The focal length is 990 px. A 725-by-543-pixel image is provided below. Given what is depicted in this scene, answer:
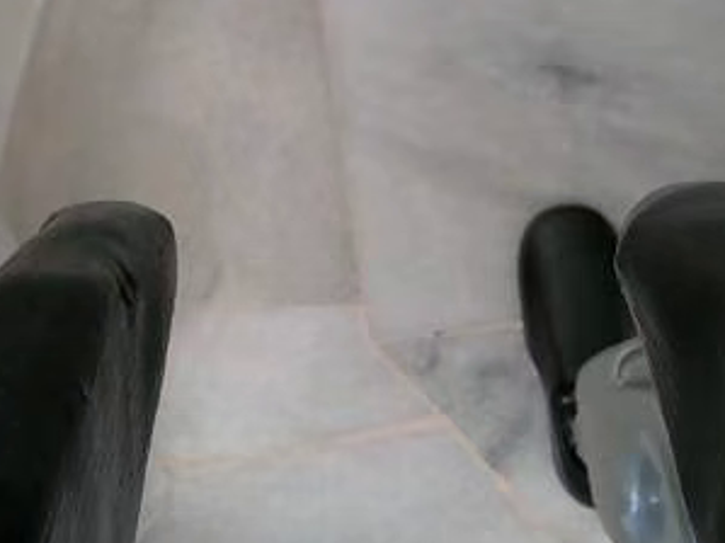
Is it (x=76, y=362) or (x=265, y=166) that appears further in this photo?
(x=265, y=166)

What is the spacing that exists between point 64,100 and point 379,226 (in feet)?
0.785

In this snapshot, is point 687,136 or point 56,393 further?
point 687,136

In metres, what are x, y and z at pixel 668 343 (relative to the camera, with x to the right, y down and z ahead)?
(0.028, 0.006, 0.092)

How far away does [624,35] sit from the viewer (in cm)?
61.4

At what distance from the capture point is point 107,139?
0.672 meters

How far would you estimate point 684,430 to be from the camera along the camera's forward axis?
87 mm

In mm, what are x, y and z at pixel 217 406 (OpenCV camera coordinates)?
(-102, 92, 686)

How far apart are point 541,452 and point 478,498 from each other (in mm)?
53

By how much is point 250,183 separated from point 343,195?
6.4 centimetres

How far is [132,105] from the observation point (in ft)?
2.186

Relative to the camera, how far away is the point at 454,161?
639 millimetres

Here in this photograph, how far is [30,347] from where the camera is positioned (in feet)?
0.221

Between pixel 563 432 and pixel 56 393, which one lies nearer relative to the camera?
pixel 56 393

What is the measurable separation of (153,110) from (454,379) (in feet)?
0.899

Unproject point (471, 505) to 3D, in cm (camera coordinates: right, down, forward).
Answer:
(7.1, 15.4, 66.8)

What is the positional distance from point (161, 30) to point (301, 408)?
10.87 inches

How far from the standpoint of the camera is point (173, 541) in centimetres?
70.4

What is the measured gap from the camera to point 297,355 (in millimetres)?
672

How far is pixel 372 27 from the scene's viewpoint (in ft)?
2.083

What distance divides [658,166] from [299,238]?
238mm
